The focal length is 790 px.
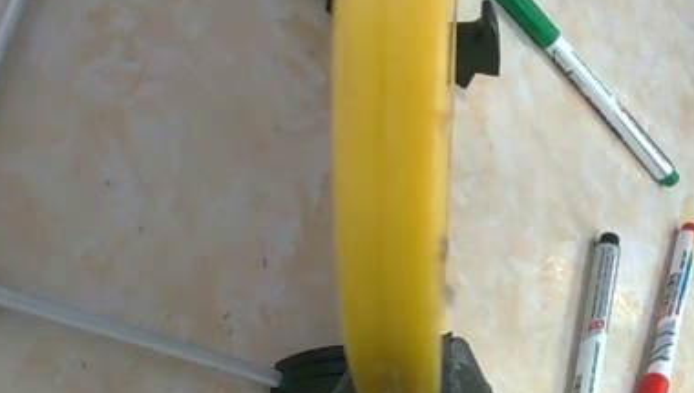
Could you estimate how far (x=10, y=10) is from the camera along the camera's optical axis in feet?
0.750

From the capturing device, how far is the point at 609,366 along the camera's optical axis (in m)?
0.325

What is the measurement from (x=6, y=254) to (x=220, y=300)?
2.27 inches

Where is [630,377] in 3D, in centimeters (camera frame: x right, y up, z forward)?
(12.4, -7.9, 33.1)

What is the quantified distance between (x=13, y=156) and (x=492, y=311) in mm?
173

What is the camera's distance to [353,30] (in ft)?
0.214

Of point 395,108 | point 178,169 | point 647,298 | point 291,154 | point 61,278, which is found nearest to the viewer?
point 395,108

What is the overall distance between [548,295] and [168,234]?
163 millimetres

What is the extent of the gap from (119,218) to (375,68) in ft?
0.568

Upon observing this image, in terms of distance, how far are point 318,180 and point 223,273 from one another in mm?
51

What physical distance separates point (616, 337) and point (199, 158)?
0.652ft

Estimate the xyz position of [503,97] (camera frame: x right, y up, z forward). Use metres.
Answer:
(0.070, 0.043, 0.350)

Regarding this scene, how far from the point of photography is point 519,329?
301 mm

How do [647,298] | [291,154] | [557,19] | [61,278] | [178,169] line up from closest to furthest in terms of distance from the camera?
[61,278], [178,169], [291,154], [647,298], [557,19]

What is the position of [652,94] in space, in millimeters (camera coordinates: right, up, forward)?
(171, 57, 433)

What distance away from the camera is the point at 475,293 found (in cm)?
29.5

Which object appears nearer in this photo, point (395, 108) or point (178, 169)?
point (395, 108)

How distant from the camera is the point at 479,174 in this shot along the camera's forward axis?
0.322 meters

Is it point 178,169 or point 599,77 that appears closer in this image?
point 178,169

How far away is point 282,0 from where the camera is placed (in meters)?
0.291

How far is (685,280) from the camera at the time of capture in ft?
1.200

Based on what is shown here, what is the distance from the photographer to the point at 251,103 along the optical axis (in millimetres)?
265

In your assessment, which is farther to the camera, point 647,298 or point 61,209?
point 647,298
